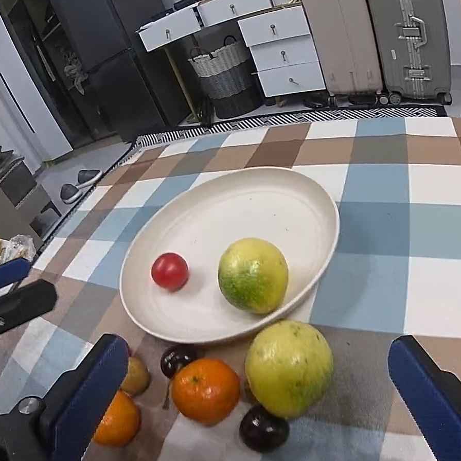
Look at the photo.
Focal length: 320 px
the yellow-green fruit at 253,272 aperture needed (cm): 5.2
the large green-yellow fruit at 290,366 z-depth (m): 0.165
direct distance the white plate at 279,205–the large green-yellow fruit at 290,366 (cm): 21.2
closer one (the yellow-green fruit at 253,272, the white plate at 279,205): yellow-green fruit
